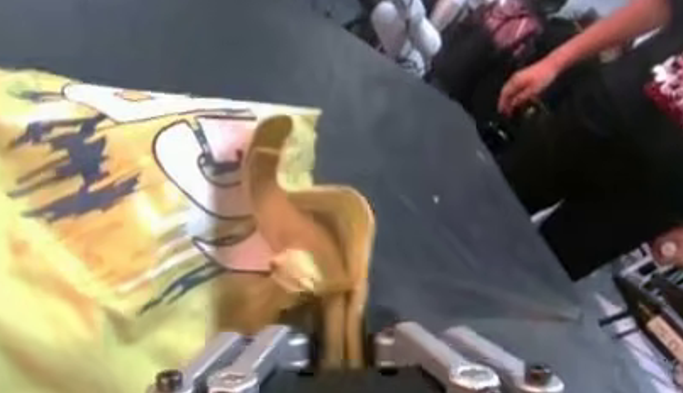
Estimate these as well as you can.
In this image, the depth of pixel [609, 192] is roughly 120.3 cm.
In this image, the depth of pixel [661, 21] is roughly 112.8 cm.
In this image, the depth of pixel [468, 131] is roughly 82.8 cm.
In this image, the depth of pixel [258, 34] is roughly 48.7 cm.
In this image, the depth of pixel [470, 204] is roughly 62.1 cm.
